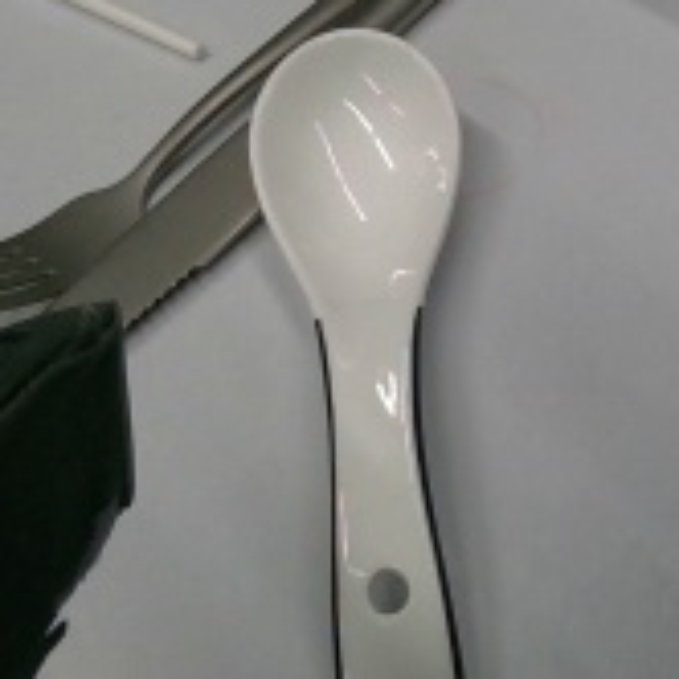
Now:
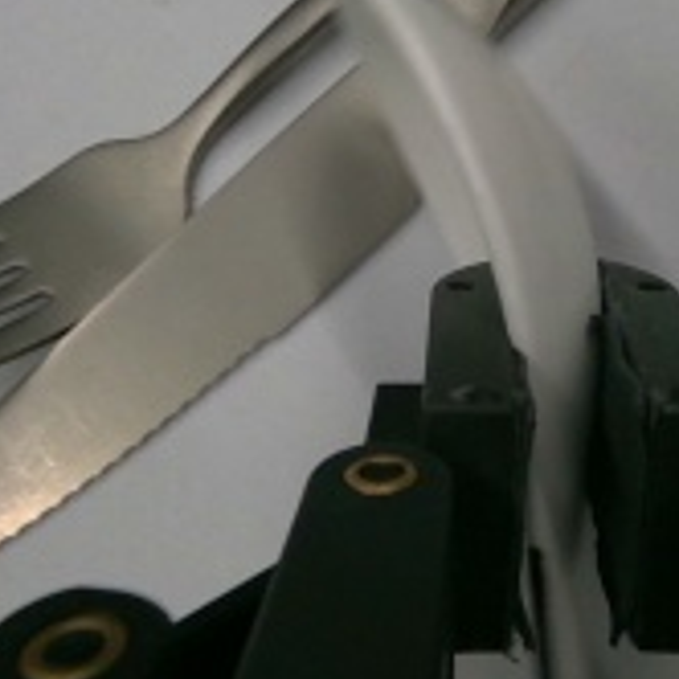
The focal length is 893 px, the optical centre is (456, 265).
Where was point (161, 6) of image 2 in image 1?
[118, 117]
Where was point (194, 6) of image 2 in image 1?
[140, 114]
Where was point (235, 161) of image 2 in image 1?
[171, 190]
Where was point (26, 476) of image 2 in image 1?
hidden
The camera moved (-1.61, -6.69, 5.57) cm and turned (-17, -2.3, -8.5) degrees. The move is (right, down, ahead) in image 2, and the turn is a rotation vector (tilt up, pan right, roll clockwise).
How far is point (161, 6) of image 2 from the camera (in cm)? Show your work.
Match in image 1: (118, 117)
Lens distortion: small
Corrected for the turn = (118, 117) rotated by (17, 2.3, 8.5) degrees = (173, -226)
Parallax in y = -226 - 6 = -232 px
Pixels from centre = -226 - 265 = -491 px
Depth = (focal length * move down - pixels from centre * move ahead) / parallax = (893 * (-6.69) - (-491) * 5.57) / (-232) = (-5974.17 - (-2734.87)) / (-232) = -3239.3 / (-232) = 14.0 cm
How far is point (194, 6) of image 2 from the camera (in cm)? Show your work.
Match in image 1: (140, 114)
Lens distortion: small
Corrected for the turn = (140, 114) rotated by (17, 2.3, 8.5) degrees = (197, -226)
Parallax in y = -226 - 6 = -232 px
Pixels from centre = -226 - 265 = -491 px
Depth = (focal length * move down - pixels from centre * move ahead) / parallax = (893 * (-6.69) - (-491) * 5.57) / (-232) = (-5974.17 - (-2734.87)) / (-232) = -3239.3 / (-232) = 14.0 cm
